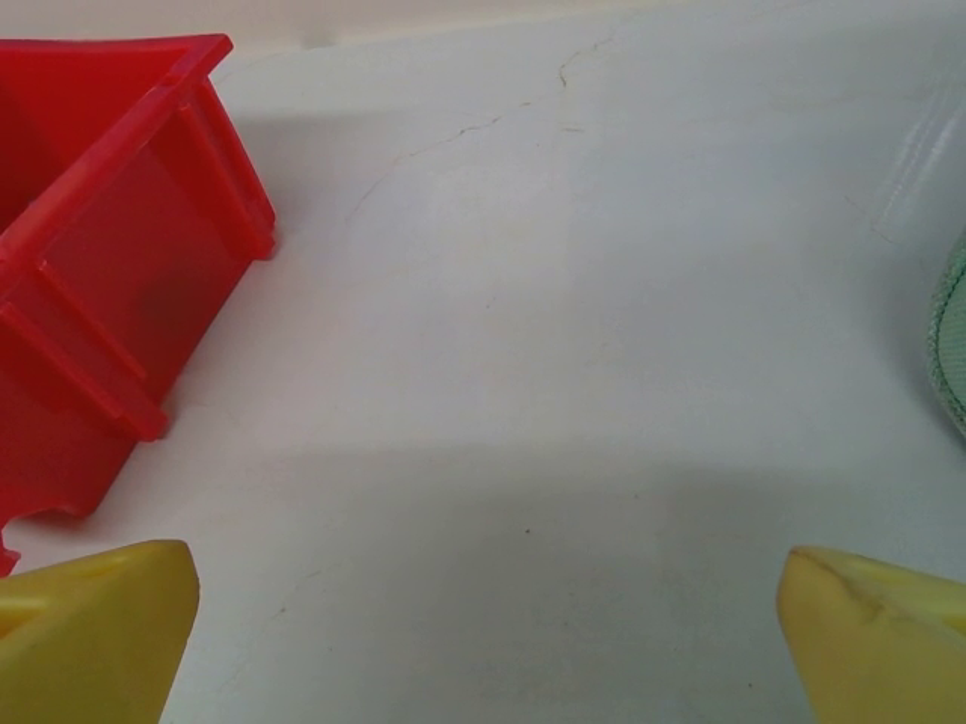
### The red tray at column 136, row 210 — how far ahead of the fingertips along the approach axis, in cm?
11.7 centimetres

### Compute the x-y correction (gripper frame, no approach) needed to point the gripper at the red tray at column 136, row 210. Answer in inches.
4.4 inches left, 1.3 inches up

